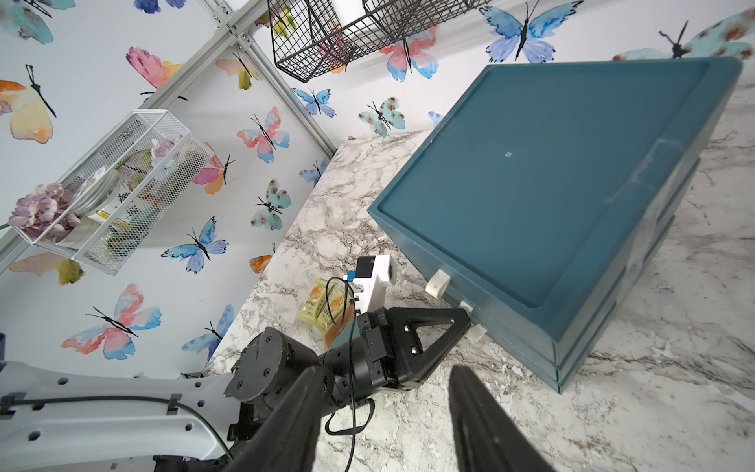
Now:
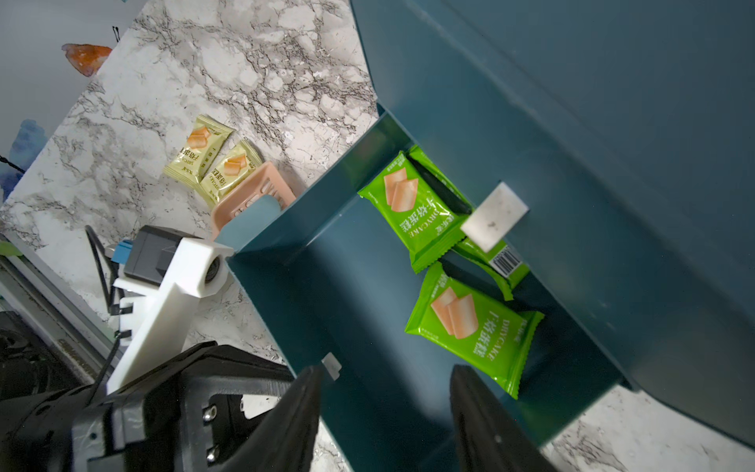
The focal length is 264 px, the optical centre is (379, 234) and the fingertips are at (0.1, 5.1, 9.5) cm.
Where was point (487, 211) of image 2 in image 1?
[433, 281]
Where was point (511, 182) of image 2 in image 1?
[442, 269]
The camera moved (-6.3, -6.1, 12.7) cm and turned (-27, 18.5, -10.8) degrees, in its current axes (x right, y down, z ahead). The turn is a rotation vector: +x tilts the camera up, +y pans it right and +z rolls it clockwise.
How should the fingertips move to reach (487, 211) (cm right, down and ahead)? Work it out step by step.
Match in image 1: (433, 281)
Lens distortion: small
With the camera's turn undone = (433, 281) rotated by (27, -18.5, 10.8) degrees = (348, 155)
Disparity in x = 348 - 487 = -139 px
Pixels from centre = 348 - 379 = -31 px
Depth = (focal length × move right - pixels from centre × move ahead) / disparity = (264 × (-6.3) - (-31) × 12.7) / (-139) = (-1663.2 - (-393.7)) / (-139) = -1269.5 / (-139) = 9.1 cm
Right of the camera = (x - centre x) × depth / focal length = (487 - 379) × 9.1 / 264 = 3.7 cm
Down from the camera = (y - centre y) × depth / focal length = (211 - 234) × 9.1 / 264 = -0.8 cm
From the fingertips = (right, down, depth) - fingertips = (3.7, -0.8, 9.1) - (0.1, 5.1, 9.5) = (3.6, -5.9, -0.4) cm
Would the fingertips close on that exact spot? no
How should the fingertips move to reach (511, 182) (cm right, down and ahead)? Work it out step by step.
Match in image 1: (442, 269)
Lens distortion: small
With the camera's turn undone = (442, 269) rotated by (27, -18.5, 10.8) degrees = (360, 144)
Disparity in x = 360 - 511 = -151 px
Pixels from centre = 360 - 379 = -19 px
Depth = (focal length × move right - pixels from centre × move ahead) / disparity = (264 × (-6.3) - (-19) × 12.7) / (-151) = (-1663.2 - (-241.3)) / (-151) = -1421.9 / (-151) = 9.4 cm
Right of the camera ≈ 4.7 cm
Down from the camera ≈ -1.7 cm
From the fingertips = (right, down, depth) - fingertips = (4.7, -1.7, 9.4) - (0.1, 5.1, 9.5) = (4.6, -6.8, -0.1) cm
Would the fingertips close on that exact spot? no
